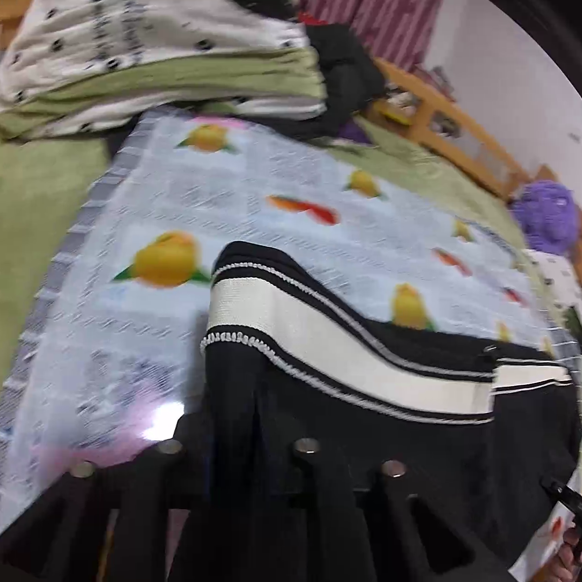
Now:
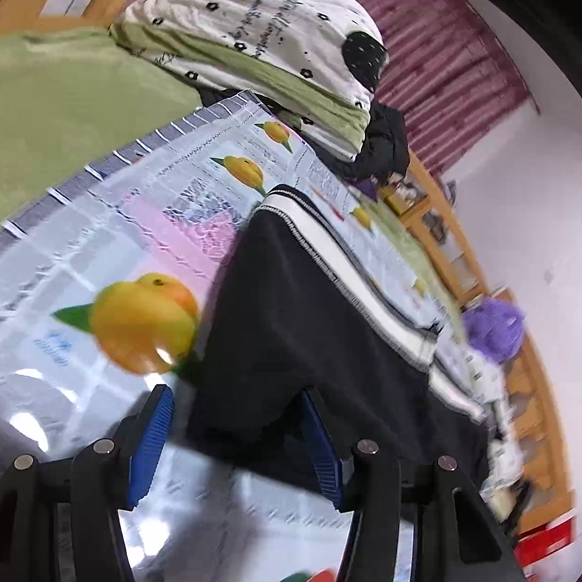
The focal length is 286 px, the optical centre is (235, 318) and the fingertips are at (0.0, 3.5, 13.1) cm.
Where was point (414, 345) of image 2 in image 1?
[465, 398]
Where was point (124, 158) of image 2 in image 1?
[17, 381]
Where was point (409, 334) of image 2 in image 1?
[456, 387]
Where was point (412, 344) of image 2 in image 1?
[463, 400]
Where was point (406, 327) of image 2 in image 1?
[450, 381]
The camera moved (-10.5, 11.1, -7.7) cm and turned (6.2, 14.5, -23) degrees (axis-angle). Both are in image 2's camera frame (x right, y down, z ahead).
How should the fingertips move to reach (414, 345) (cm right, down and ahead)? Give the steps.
In image 1: (465, 398)
Lens distortion: too large to triangulate
Depth ~ 26.6 cm
Right of the camera ~ 19.4 cm
Down from the camera ~ 2.9 cm
From the fingertips = (right, down, depth) - fingertips = (19.4, 2.9, 26.6) - (0.0, 3.5, 13.1) = (19.4, -0.6, 13.5) cm
Would the fingertips close on that exact spot? no
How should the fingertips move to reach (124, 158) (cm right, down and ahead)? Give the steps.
In image 1: (17, 381)
Lens distortion: too large to triangulate
Depth ~ 17.7 cm
Right of the camera ~ -8.4 cm
Down from the camera ~ -12.0 cm
From the fingertips = (right, down, depth) - fingertips = (-8.4, -12.0, 17.7) - (0.0, 3.5, 13.1) = (-8.4, -15.5, 4.6) cm
Would the fingertips close on that exact spot? no
